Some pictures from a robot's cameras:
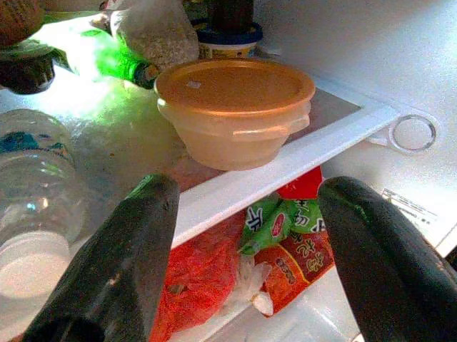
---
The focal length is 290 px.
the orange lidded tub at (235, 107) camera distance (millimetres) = 207
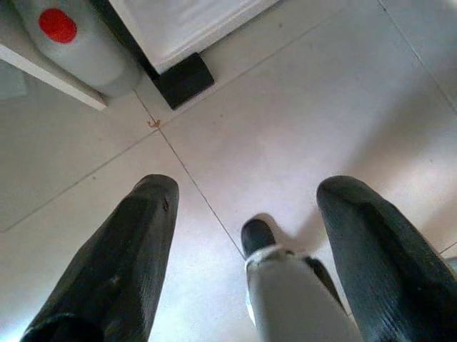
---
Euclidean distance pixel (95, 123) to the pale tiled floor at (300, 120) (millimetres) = 465
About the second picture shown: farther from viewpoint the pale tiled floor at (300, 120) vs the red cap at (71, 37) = pale tiled floor
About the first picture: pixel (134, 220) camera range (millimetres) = 70
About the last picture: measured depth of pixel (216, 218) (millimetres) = 645
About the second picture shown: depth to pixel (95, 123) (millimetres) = 670
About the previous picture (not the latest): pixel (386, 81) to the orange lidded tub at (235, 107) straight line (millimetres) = 238
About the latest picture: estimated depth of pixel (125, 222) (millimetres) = 68
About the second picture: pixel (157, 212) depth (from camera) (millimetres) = 75
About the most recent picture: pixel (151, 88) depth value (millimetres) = 668
